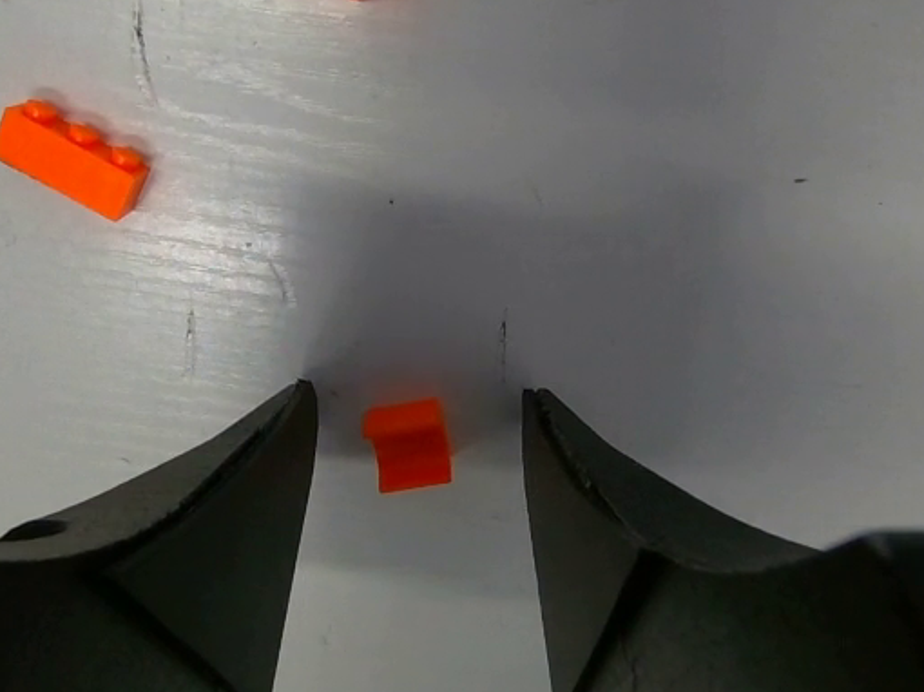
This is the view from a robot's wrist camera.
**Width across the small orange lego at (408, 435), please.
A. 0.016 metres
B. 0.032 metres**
A

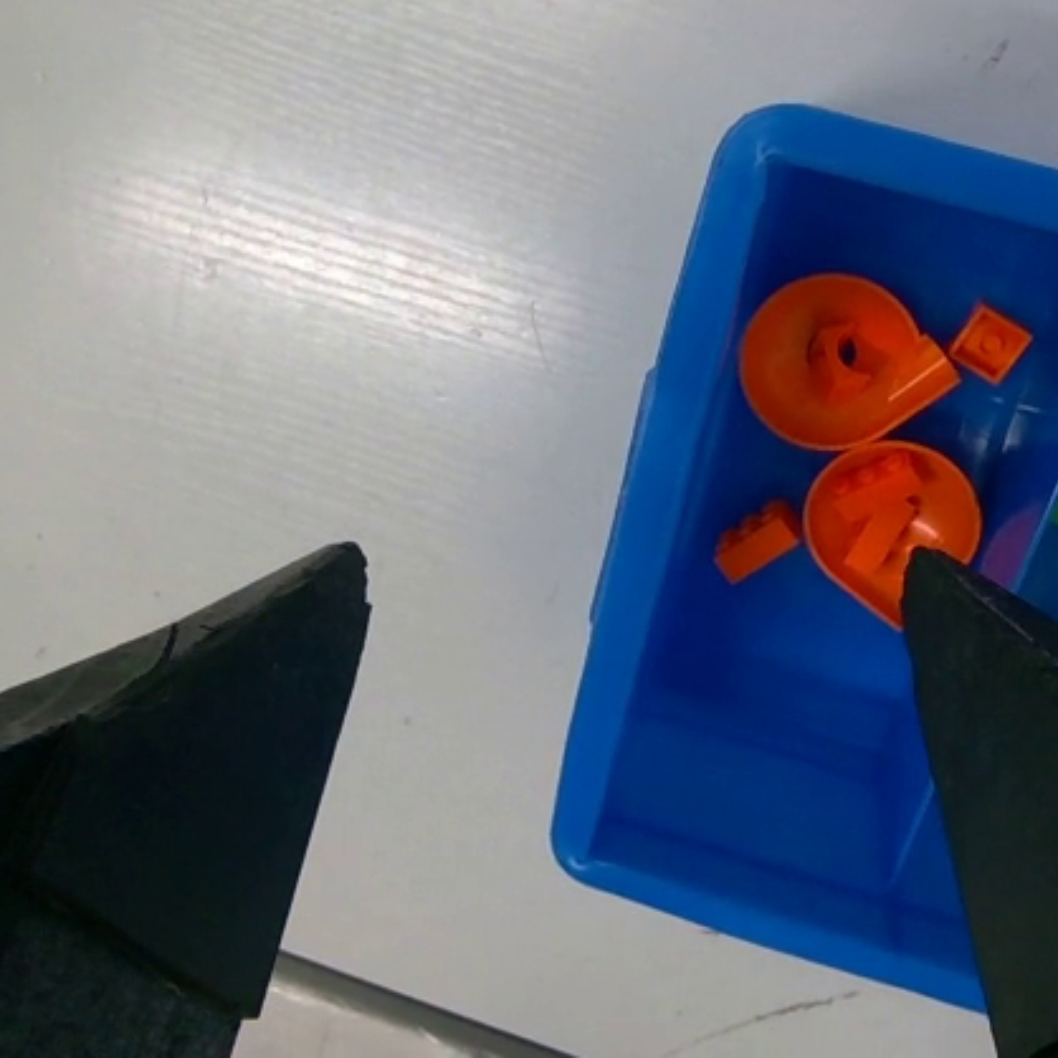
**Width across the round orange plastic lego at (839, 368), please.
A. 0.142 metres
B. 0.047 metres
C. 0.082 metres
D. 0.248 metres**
B

